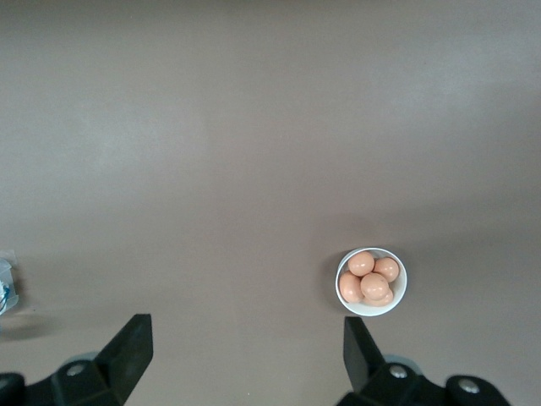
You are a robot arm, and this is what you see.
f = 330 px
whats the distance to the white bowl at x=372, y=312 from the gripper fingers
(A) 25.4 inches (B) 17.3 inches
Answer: B
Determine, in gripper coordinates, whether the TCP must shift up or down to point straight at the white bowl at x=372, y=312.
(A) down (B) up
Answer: A
